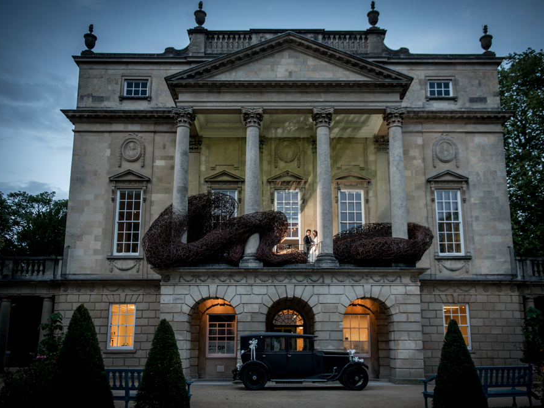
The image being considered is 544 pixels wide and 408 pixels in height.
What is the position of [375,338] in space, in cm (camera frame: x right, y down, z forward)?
(513, 662, 2446)

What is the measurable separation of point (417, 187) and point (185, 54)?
1449cm

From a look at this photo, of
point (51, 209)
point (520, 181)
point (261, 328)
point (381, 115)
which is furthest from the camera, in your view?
point (51, 209)

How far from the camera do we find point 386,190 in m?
26.3

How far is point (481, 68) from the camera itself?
27416 mm

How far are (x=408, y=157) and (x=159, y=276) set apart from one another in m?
14.2

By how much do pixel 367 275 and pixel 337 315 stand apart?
2179mm

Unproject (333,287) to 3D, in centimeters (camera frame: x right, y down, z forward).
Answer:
(266, 363, 2157)

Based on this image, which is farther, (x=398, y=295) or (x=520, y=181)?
(x=520, y=181)

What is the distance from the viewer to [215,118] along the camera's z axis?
26.0 metres

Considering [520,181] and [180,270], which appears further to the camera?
[520,181]

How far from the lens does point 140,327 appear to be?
24.0 m

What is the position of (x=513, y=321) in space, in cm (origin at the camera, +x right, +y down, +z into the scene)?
(1184, 577, 2421)

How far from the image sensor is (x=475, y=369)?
11.6 m

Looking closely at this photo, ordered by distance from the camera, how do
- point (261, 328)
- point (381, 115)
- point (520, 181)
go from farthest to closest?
point (520, 181), point (381, 115), point (261, 328)

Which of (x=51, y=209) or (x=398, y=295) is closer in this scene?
(x=398, y=295)

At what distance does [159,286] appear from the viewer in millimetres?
24315

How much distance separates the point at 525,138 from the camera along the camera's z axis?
102ft

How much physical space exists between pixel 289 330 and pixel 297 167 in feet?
28.3

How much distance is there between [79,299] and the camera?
24433 mm

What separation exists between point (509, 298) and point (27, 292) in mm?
23994

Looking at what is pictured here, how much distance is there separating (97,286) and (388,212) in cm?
1520

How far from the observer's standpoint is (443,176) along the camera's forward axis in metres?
25.8
